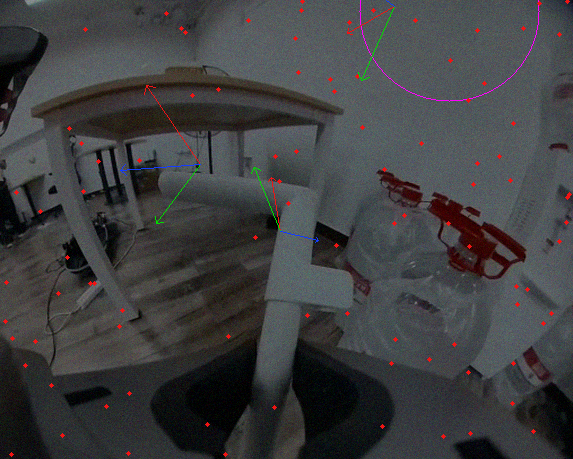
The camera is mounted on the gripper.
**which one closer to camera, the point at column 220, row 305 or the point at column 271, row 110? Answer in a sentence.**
Between the point at column 220, row 305 and the point at column 271, row 110, the one closer to the camera is the point at column 271, row 110.

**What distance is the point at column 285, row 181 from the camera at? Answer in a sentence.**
From where the picture was taken, the point at column 285, row 181 is about 141.6 cm away.

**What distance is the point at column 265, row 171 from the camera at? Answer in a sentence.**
Looking through the camera, the point at column 265, row 171 is about 158.7 cm away.

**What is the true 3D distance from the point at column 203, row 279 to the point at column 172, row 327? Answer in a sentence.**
The point at column 203, row 279 and the point at column 172, row 327 are 27.0 cm apart.

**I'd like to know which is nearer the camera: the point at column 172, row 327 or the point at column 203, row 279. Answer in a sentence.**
Checking the point at column 172, row 327 against the point at column 203, row 279, the one with less depth is the point at column 172, row 327.

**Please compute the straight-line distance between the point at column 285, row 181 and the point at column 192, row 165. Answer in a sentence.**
Taking depth into account, the point at column 285, row 181 and the point at column 192, row 165 are 261.5 cm apart.

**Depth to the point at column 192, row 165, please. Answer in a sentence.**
From the look of it, the point at column 192, row 165 is 307.0 cm from the camera.

